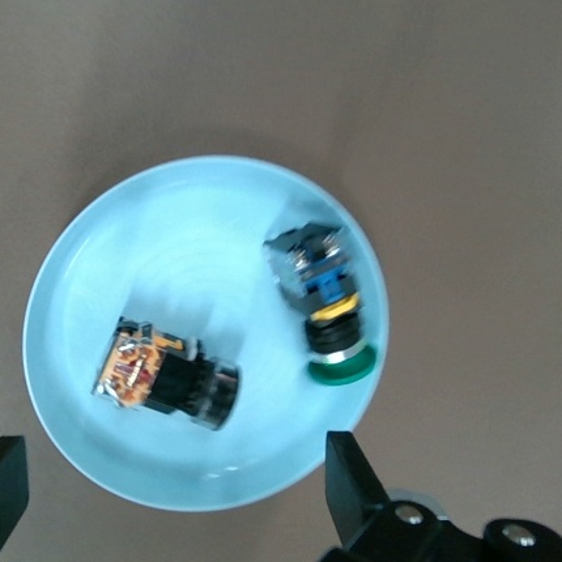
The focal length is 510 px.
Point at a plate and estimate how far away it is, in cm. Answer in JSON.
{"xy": [179, 237], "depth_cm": 25.8}
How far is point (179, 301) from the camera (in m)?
0.264
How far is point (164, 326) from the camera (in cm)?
26.5
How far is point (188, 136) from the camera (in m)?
0.252
